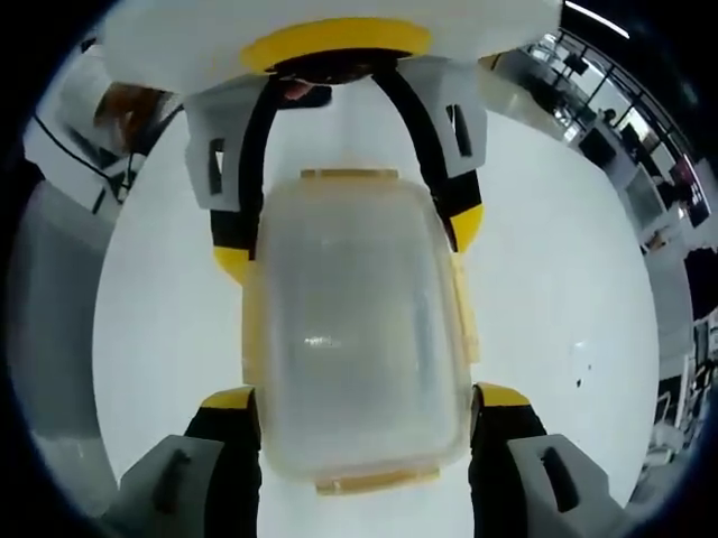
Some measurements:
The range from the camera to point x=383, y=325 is 16 centimetres.
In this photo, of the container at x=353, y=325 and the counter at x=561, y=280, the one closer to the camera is the container.
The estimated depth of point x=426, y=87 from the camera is 6 centimetres.
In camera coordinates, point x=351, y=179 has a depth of 19 centimetres.
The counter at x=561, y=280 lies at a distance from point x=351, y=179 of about 28 centimetres.
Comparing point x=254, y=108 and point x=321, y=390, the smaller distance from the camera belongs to point x=254, y=108.
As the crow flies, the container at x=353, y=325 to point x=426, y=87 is 14 centimetres.
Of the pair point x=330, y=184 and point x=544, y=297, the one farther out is point x=544, y=297.
